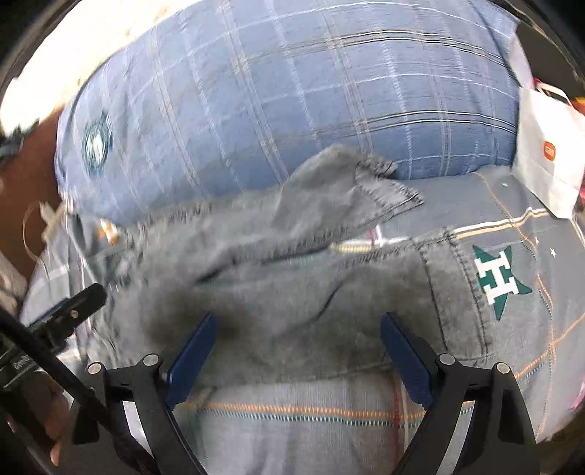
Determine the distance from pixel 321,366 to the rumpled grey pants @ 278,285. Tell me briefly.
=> It's about 10.7 centimetres.
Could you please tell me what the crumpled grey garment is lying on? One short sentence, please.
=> The garment is lying on a grey patterned bedspread.
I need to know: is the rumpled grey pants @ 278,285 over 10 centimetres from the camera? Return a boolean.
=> True
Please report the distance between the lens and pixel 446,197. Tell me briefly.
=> It's about 30.4 centimetres away.
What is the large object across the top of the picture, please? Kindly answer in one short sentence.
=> It is a blue plaid pillow or cushion.
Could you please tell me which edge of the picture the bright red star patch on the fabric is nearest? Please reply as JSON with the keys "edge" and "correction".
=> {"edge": "right", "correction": "The star patch is white on dark green, not bright red."}
